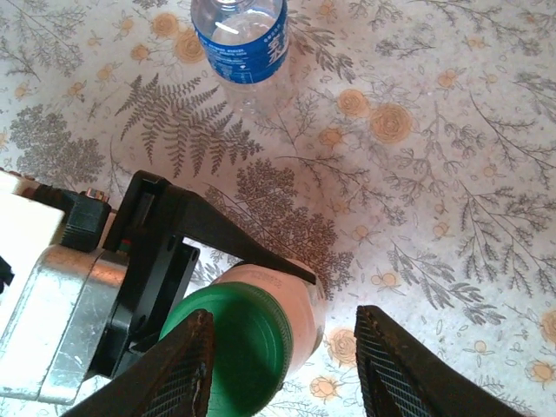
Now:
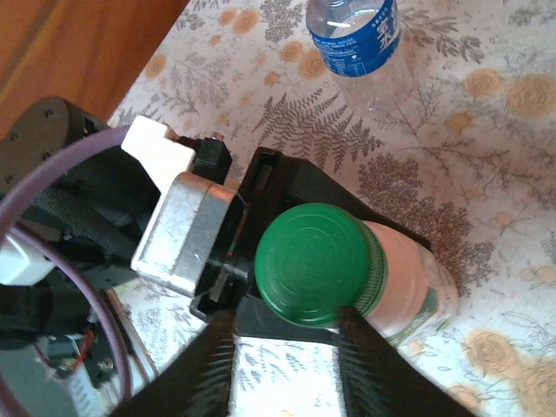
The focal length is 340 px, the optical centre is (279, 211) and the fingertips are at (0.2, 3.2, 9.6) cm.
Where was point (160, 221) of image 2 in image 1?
[18, 322]
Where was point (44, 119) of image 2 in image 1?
out of view
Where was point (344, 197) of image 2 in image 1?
[237, 236]
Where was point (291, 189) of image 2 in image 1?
[179, 228]
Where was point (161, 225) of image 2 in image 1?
[20, 327]
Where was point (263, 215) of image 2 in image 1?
[147, 258]
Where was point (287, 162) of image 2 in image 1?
[175, 196]
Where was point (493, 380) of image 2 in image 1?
[346, 369]
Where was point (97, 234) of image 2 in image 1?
out of view
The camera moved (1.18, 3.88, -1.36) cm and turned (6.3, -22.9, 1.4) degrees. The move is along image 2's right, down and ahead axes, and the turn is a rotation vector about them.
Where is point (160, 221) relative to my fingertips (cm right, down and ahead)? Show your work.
Match in image 1: (18, 322)
Lens distortion: small
Without the rotation = (18, 322) rotated by (-6.3, 22.9, -1.4) degrees = (187, 344)
Shift in y = 344 − 221 = 123 px
Pixels from centre = 344 − 211 = 133 px
Depth = (focal length × move down − pixels from centre × move ahead) / shift = (340 × 3.88 − 133 × (-1.36)) / 123 = (1319.2 − (-180.88)) / 123 = 1500.08 / 123 = 12.2 cm
Right of the camera = (x − centre x) × depth / focal length = (160 − 279) × 12.2 / 340 = -4.3 cm
Down from the camera = (y − centre y) × depth / focal length = (221 − 211) × 12.2 / 340 = 0.4 cm
Offset = (right, down, depth) − fingertips = (-4.3, 0.4, 12.2) − (0.2, 3.2, 9.6) = (-4.5, -2.8, 2.6) cm
Between the fingers? no
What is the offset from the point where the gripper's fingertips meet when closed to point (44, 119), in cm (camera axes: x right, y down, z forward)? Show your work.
Match in image 1: out of view, so can't triangulate
Depth by eye ≈ 16.6 cm
Right of the camera ≈ -11.6 cm
Down from the camera ≈ -4.6 cm
Offset = (right, down, depth) − fingertips = (-11.6, -4.6, 16.6) − (0.2, 3.2, 9.6) = (-11.8, -7.8, 7.0) cm
Between the fingers? no
